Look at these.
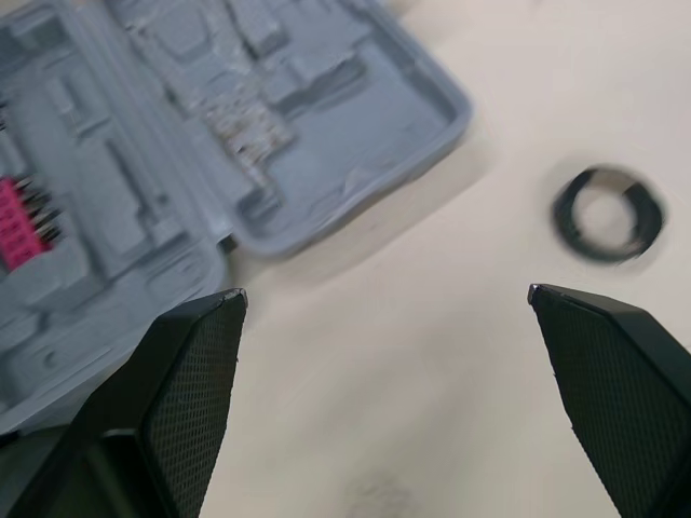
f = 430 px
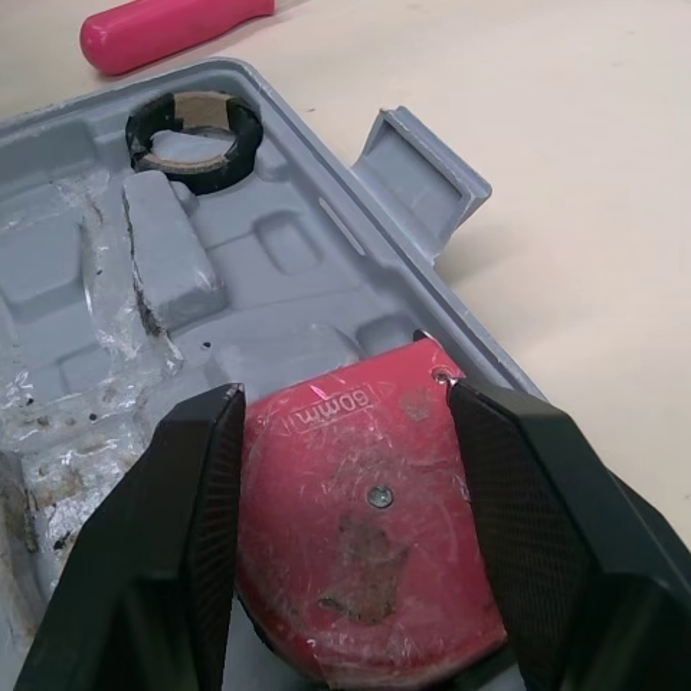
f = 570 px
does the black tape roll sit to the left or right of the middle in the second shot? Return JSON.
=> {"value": "left"}
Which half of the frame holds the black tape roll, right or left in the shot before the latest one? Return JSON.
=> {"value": "right"}
